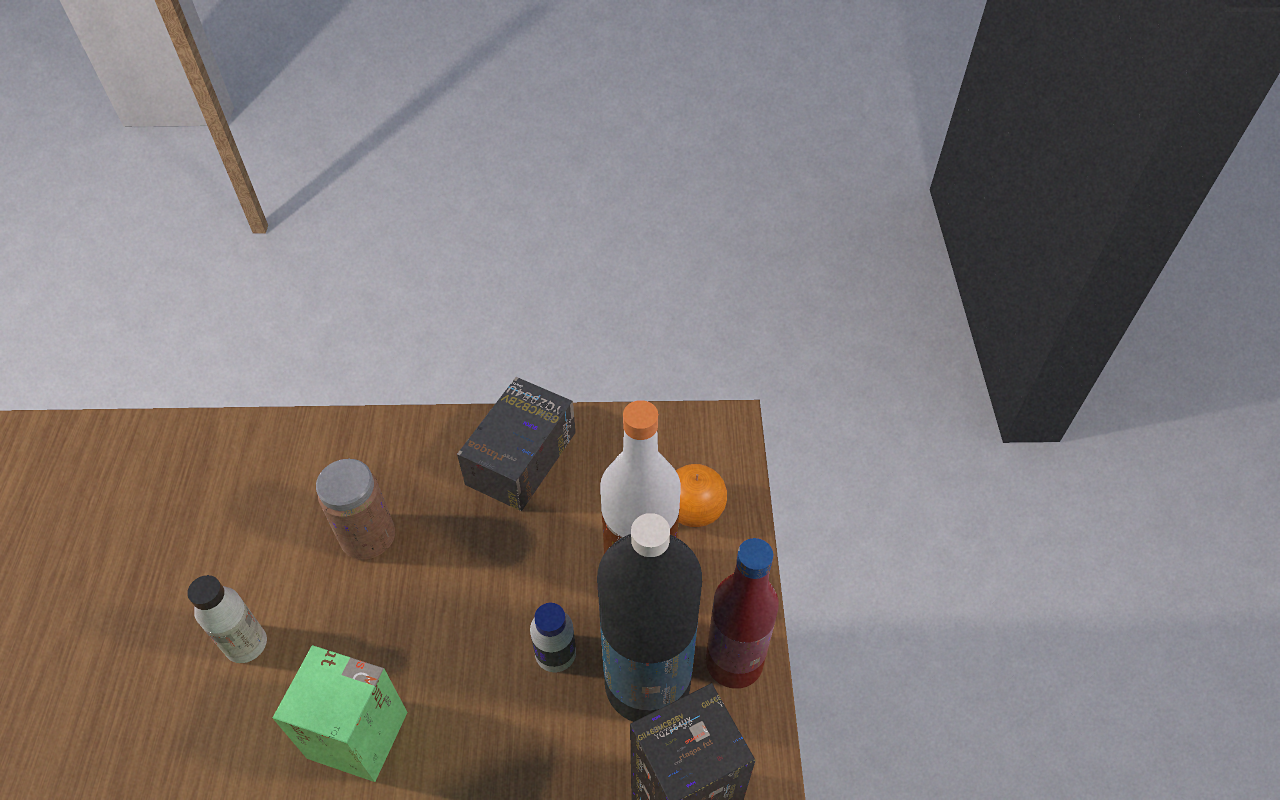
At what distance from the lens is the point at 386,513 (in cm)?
107.2

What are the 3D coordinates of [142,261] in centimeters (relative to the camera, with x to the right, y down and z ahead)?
(-125.3, -34.9, 249.9)

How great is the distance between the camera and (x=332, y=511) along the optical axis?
1.02 metres

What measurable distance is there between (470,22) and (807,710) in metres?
2.36

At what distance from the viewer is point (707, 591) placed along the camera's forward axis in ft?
3.53

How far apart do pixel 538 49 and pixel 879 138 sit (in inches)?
42.34

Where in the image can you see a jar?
[355, 508]

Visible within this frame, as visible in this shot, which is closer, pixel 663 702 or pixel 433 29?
pixel 663 702

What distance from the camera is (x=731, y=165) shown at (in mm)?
2724

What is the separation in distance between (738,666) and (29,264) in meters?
2.31

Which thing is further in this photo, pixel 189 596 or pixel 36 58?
pixel 36 58

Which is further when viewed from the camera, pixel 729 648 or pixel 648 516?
pixel 729 648

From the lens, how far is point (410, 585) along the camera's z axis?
3.538ft

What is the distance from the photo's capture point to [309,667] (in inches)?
35.50

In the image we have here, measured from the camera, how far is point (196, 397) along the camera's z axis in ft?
7.35

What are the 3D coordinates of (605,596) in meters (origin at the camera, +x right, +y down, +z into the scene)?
(-0.028, 0.161, 0.813)

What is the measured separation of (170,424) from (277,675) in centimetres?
37.4

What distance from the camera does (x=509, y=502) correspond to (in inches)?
44.54
